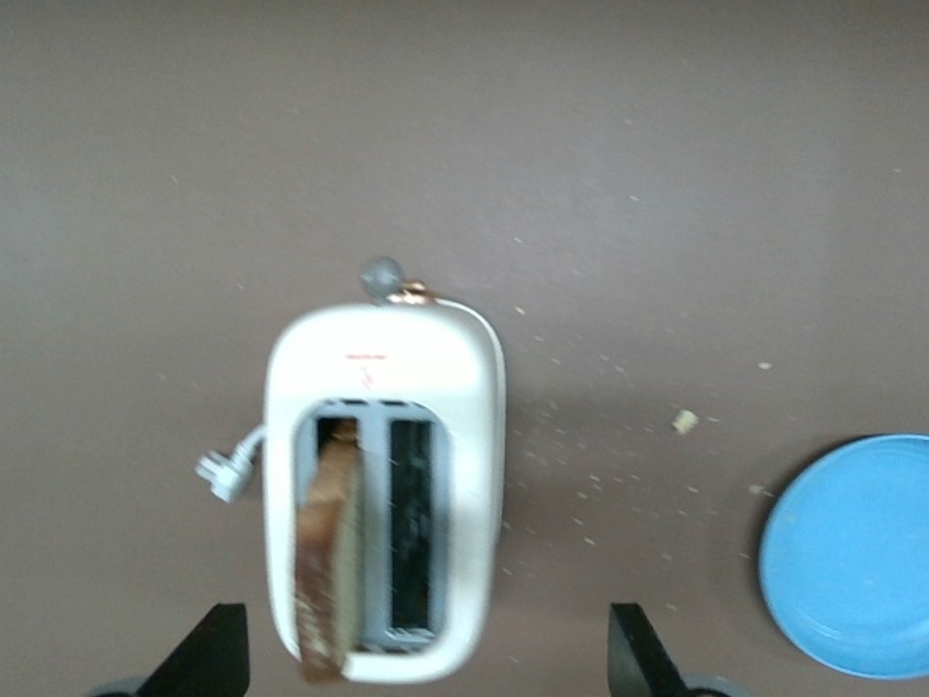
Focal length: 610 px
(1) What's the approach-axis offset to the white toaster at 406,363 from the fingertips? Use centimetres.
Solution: 17.3cm
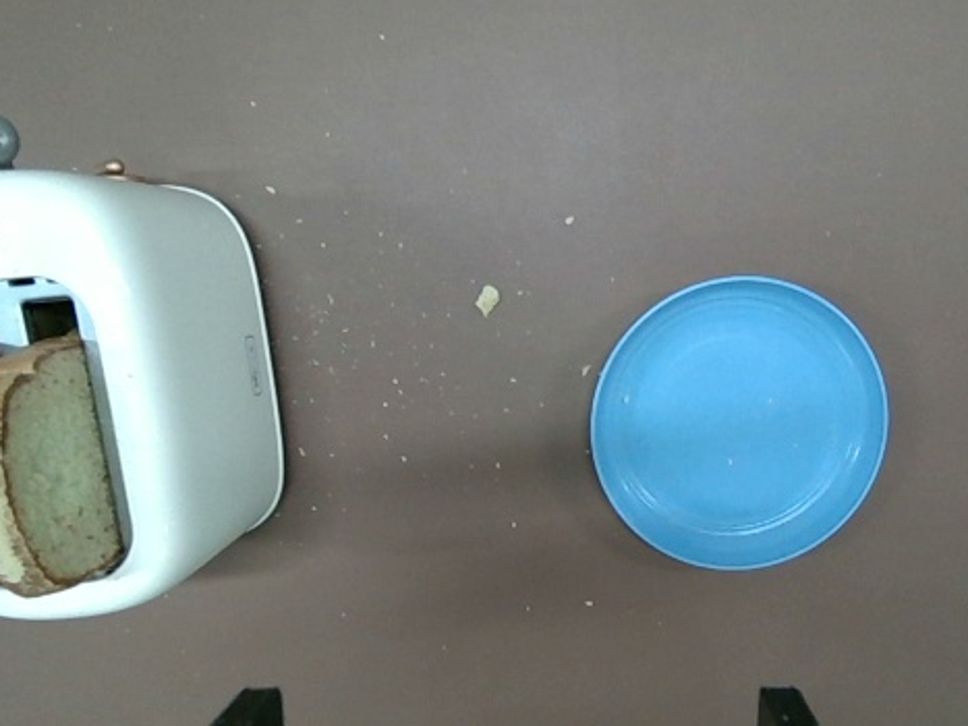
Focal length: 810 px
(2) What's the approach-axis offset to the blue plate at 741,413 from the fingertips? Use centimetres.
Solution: 39.0cm
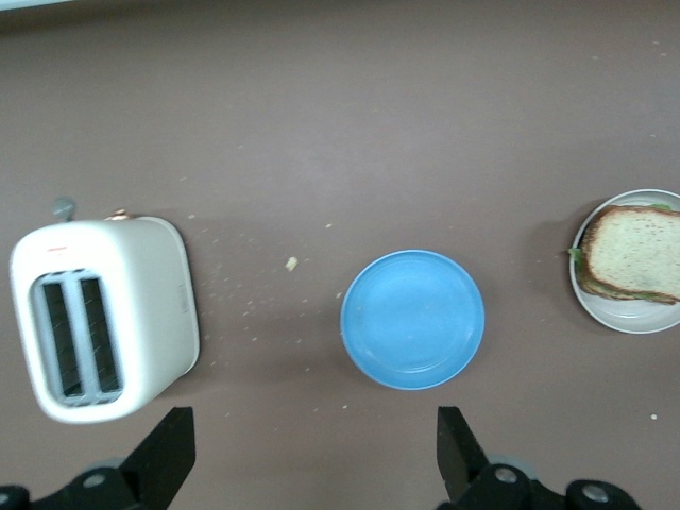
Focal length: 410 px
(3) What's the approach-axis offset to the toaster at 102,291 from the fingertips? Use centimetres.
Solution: 27.5cm
